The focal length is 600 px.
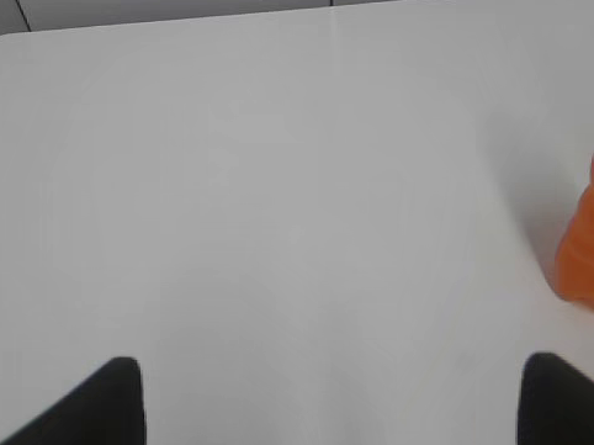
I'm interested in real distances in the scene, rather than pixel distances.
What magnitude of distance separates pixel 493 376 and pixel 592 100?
1.031 feet

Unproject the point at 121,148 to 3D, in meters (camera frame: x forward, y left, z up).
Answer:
(0.558, 0.159, 0.067)

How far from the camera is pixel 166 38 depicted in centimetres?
68.7

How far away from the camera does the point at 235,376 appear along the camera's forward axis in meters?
0.389

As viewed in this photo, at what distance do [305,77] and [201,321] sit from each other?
0.984ft

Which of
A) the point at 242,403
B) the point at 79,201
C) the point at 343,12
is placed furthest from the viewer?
the point at 343,12

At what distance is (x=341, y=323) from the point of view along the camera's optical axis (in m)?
0.409

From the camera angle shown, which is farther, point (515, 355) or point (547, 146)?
point (547, 146)

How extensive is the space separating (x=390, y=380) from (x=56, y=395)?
0.691 feet

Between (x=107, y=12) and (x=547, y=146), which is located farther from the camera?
(x=107, y=12)

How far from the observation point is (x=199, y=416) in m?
0.373

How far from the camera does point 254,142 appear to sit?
0.549 m

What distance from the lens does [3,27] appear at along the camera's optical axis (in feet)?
2.466

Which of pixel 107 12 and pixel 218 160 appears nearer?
pixel 218 160

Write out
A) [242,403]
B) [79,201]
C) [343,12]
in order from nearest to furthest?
[242,403] → [79,201] → [343,12]

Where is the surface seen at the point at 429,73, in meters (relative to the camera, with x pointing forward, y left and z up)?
(0.605, -0.133, 0.150)

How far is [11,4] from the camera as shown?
0.761 meters

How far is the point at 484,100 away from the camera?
0.567 metres

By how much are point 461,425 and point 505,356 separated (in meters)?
0.057

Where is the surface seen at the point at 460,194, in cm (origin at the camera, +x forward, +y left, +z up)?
(48.4, -13.2, 2.3)

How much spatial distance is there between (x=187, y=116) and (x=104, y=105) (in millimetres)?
89

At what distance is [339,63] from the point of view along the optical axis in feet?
2.062

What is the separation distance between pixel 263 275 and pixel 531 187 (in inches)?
8.97
